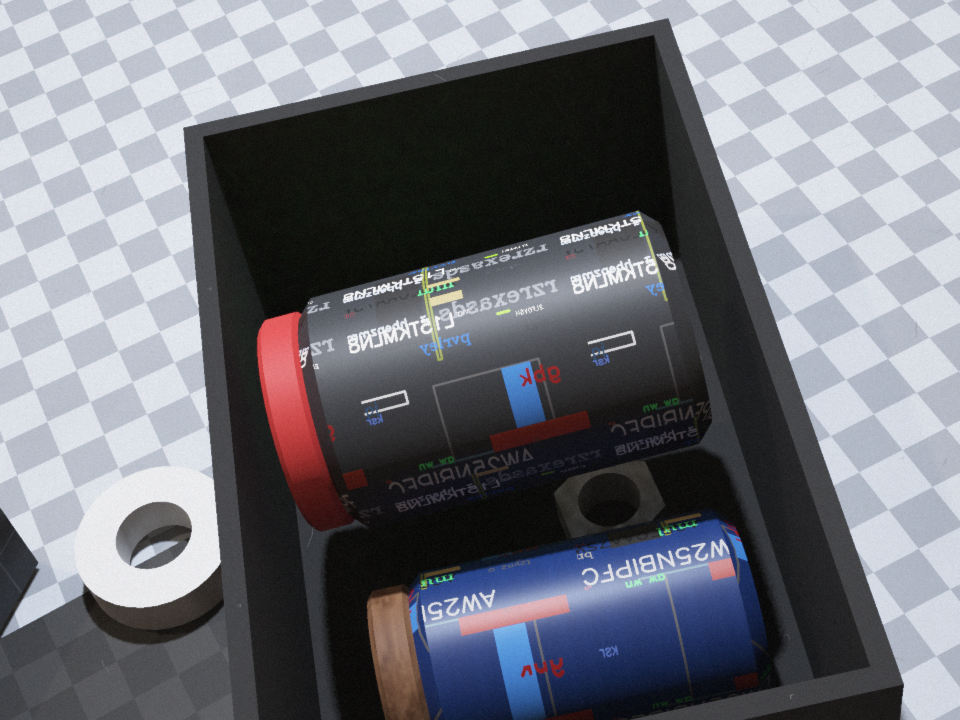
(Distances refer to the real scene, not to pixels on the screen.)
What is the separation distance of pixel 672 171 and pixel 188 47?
12.17 inches

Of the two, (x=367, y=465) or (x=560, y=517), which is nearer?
(x=367, y=465)

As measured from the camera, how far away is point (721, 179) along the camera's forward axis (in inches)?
24.97

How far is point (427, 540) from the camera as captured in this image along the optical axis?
2.288 feet

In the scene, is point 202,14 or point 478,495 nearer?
point 478,495

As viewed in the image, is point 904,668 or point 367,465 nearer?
point 367,465

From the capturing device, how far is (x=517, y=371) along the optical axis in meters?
0.574

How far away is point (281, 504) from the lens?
2.223 ft

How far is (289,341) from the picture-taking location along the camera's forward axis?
23.41 inches

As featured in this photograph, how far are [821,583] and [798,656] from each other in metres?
0.083

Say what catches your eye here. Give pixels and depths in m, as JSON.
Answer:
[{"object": "jar", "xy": [576, 628], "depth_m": 0.585}]

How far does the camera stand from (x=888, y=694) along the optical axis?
0.510 m

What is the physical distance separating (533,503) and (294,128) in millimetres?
180

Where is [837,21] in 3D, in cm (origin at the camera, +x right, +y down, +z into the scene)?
(17.6, -16.7, 84.8)

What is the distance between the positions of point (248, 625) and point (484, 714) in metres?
0.091

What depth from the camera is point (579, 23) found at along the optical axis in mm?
874

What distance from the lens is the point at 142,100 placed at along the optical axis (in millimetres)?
886

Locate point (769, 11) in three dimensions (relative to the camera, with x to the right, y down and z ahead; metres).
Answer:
(0.145, -0.174, 0.859)
